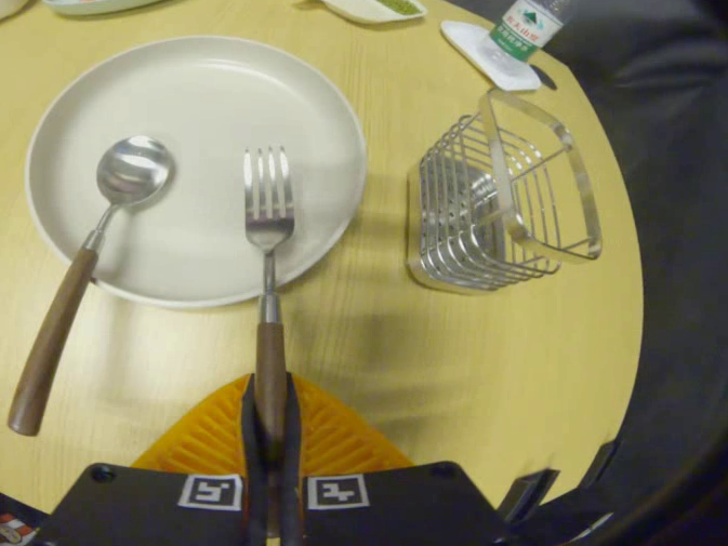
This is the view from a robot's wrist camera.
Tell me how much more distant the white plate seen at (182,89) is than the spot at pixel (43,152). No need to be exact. ~66 mm
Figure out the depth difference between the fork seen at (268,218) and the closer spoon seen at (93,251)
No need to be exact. ~50 mm
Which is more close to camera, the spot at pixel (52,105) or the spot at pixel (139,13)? the spot at pixel (52,105)
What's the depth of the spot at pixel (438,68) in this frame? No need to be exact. ~326 mm
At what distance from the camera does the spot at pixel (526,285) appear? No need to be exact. ~285 mm
